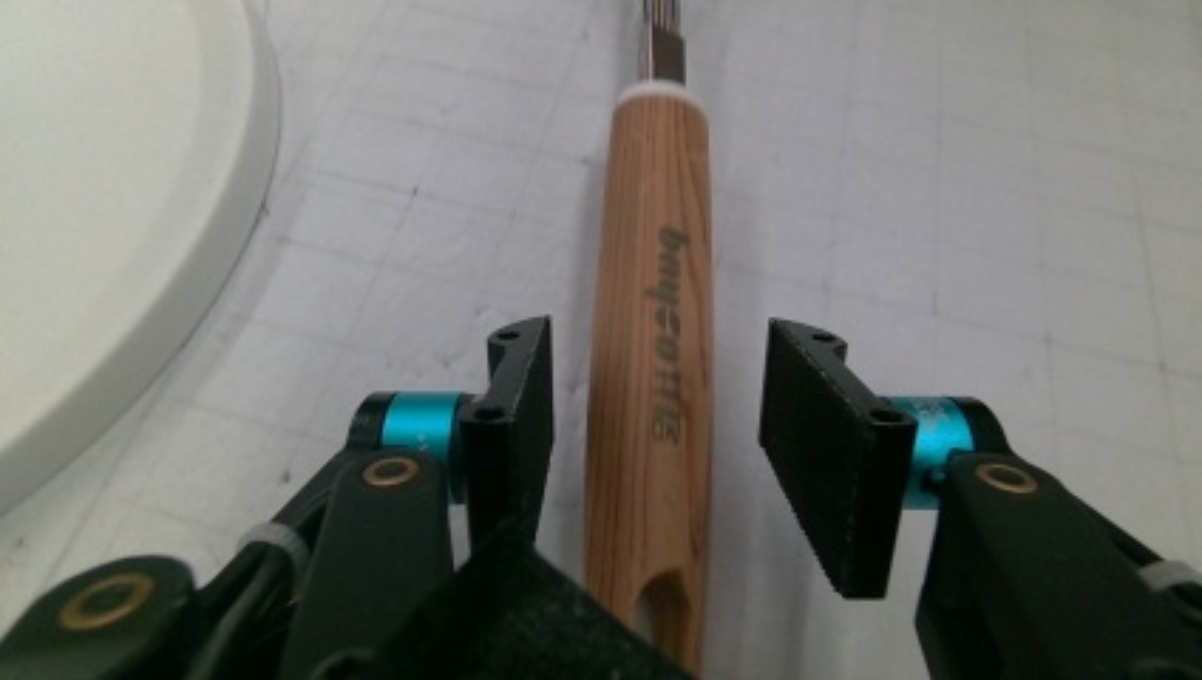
width of the wooden handle at (653,321), in cm? Just the number.
Answer: 1.8
Need depth of the wooden handle at (653,321) from the camera. Give it in cm. Just the number.
Answer: 10.4
